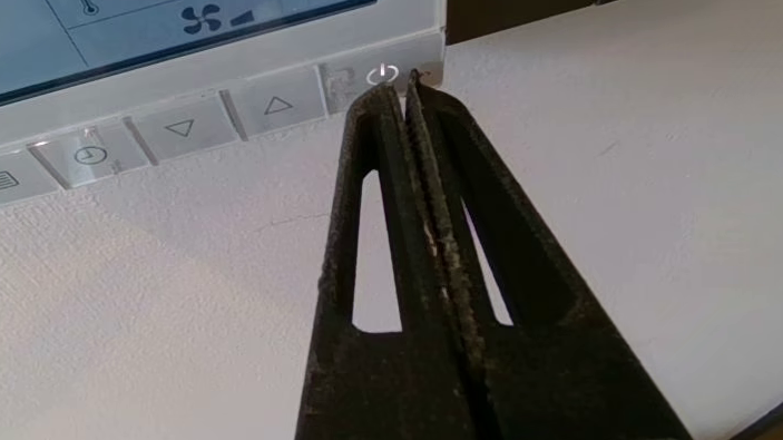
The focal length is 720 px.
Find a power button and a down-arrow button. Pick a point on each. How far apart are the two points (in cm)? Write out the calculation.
Power button: pixel (383, 76), depth ≈ 11.4 cm
Down-arrow button: pixel (179, 129), depth ≈ 11.5 cm
Difference across the image ≈ 3.4 cm
Depth difference = 11.5 − 11.4 = 0.1 cm
Straight-line distance = √(difference across the image² + depth difference²) = √(3.4² + 0.1²) = 3.4 cm
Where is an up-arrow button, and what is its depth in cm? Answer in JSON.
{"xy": [277, 106], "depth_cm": 11.5}
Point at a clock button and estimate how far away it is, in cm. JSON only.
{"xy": [90, 155], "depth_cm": 11.5}
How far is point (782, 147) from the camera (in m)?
0.227
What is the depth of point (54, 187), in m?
0.119
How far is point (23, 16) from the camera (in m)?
0.089
